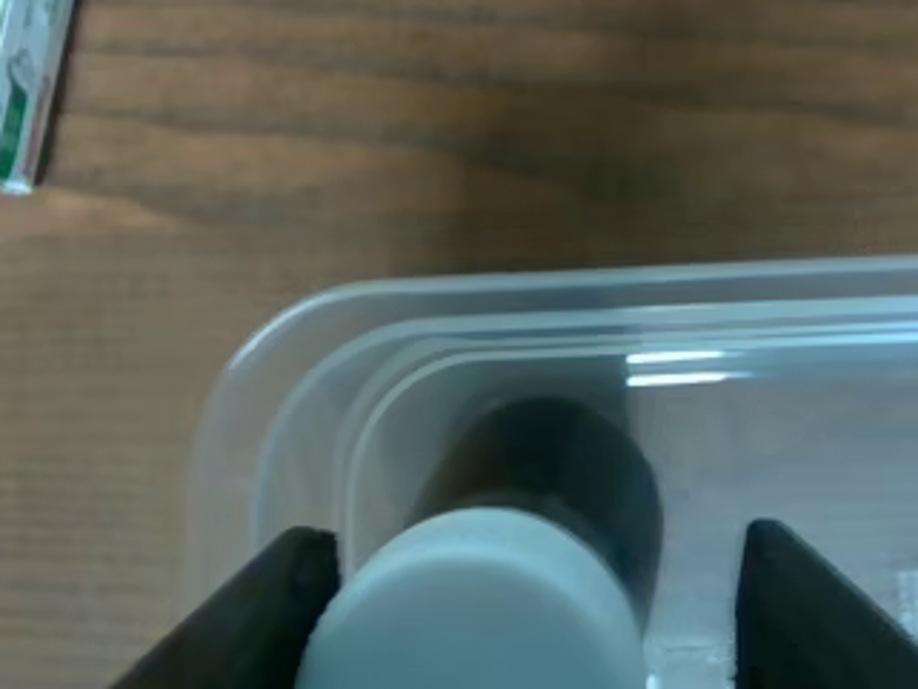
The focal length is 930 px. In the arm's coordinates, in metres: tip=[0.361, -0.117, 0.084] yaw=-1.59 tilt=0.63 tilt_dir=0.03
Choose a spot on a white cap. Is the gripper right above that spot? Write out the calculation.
White cap: pixel (470, 658)
Spot straight below the gripper: (504, 573)
Offset right in the image ~ -0.002 m
Offset up in the image ~ -0.003 m
Image right, in the arm's axes = (cos(yaw), sin(yaw)) = (cos(-1.59), sin(-1.59)) = (-0.019, -1.000)
Image up, in the arm's axes = (-sin(yaw), cos(yaw)) = (1.000, -0.019)
Move = offset right * image right + offset up * image up = -0.002 * (-0.019, -1.000) + (-0.003) * (1.000, -0.019) = (-0.003, 0.002) m
Goal = tip + move = (0.361, -0.117) + (-0.003, 0.002) = (0.358, -0.115) m
Distance to move = sqrt((-0.003)**2 + 0.002**2) = 0.004 m
Lined up (within 0.02 m)? 0.004 < 0.02, so yes
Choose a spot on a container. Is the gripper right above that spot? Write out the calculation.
Container: pixel (813, 381)
Spot straight below the gripper: (504, 573)
Offset right in the image ~ 0.059 m
Offset up in the image ~ 0.022 m
Image right, in the arm's axes = (cos(yaw), sin(yaw)) = (cos(-1.59), sin(-1.59)) = (-0.019, -1.000)
Image up, in the arm's axes = (-sin(yaw), cos(yaw)) = (1.000, -0.019)
Move = offset right * image right + offset up * image up = 0.059 * (-0.019, -1.000) + 0.022 * (1.000, -0.019) = (0.021, -0.059) m
Goal = tip + move = (0.361, -0.117) + (0.021, -0.059) = (0.382, -0.176) m
Distance to move = sqrt(0.021**2 + (-0.059)**2) = 0.063 m
Lined up (within 0.02 m)? 0.063 >= 0.02, so no
